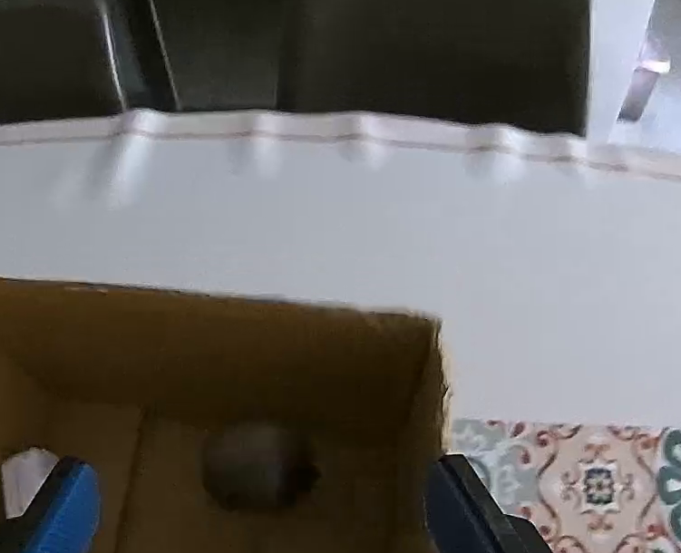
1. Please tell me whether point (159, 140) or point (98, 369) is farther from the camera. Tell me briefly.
Farther: point (159, 140)
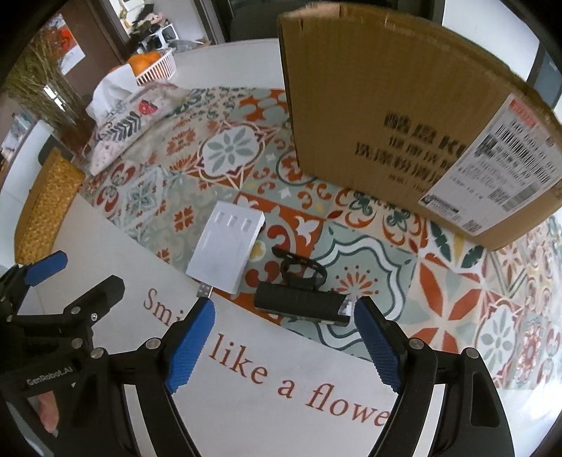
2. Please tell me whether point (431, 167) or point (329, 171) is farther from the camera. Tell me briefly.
Farther: point (329, 171)
